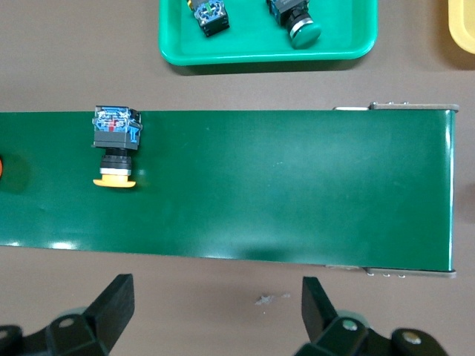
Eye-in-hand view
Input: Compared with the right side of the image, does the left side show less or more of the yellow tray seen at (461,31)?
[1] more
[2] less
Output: [2] less
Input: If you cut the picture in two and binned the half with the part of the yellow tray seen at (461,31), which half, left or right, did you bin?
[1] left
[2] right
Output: [2] right
